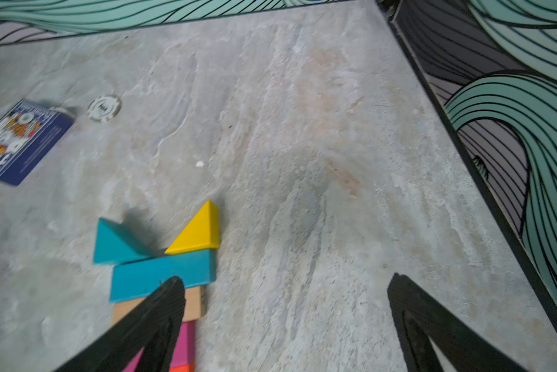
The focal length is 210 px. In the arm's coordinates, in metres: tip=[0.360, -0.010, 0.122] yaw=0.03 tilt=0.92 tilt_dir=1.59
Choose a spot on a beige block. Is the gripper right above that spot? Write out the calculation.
Beige block: at (194, 313)
Where the gripper would land: (281, 298)
Error right in the image ≈ -0.074 m
Error up in the image ≈ -0.012 m
Image right, in the arm's axes = (cos(yaw), sin(yaw)) = (cos(0.03), sin(0.03)) = (1.000, 0.030)
Image up, in the arm's axes = (-sin(yaw), cos(yaw)) = (-0.030, 1.000)
Move = error right * image right + error up * image up = -0.074 * (1.000, 0.030) + (-0.012) * (-0.030, 1.000) = (-0.074, -0.014) m
Target = tip + move = (0.360, -0.010) + (-0.074, -0.014) = (0.286, -0.024) m
Distance to move = sqrt((-0.074)^2 + (-0.014)^2) = 0.075 m
Lined up (within 0.02 m)? 0.075 >= 0.02, so no
